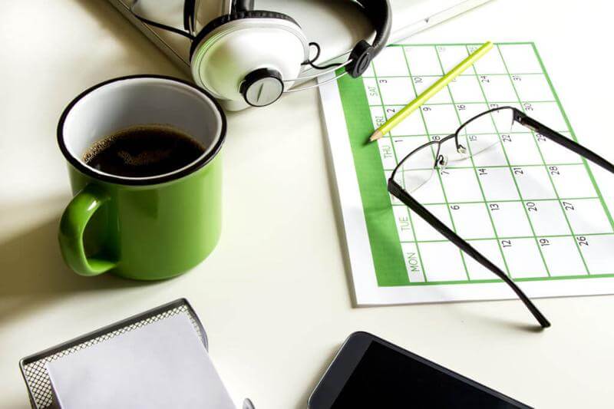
Prompt: What depth does the camera see the white notepad page @ [142, 371] at?
Response: about 18.6 in

Prompt: What's the range from the camera to the yellow pencil @ [430, 92]?
Response: about 25.9 in

Prompt: Taking depth into account, what's the distance between the white notepad page @ [142, 371] and the green ceramic mug @ [148, 202]?
Response: about 3.4 in

Prompt: Depth to the headphone ear cup @ [247, 51], please.
Response: about 22.3 in

Prompt: Could you estimate how far the green ceramic mug @ [148, 202] is from the camera?
Response: about 19.7 in

Prompt: Give the depth of the surface at [262, 146] relative to the camera.
Response: about 24.6 in

Prompt: camera to the surface at [547, 265] distance pls
Response: about 23.0 in

